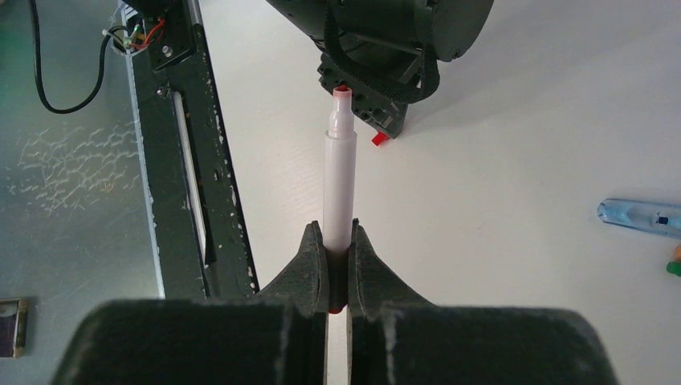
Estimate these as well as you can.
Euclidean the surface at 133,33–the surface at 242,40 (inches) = 7
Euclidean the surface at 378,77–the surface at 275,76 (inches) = 8
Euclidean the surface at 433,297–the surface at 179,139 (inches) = 14
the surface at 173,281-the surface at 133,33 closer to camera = surface at 173,281
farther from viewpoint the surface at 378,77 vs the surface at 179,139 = surface at 179,139
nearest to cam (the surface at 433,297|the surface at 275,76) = surface at 433,297
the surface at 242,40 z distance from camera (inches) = 17
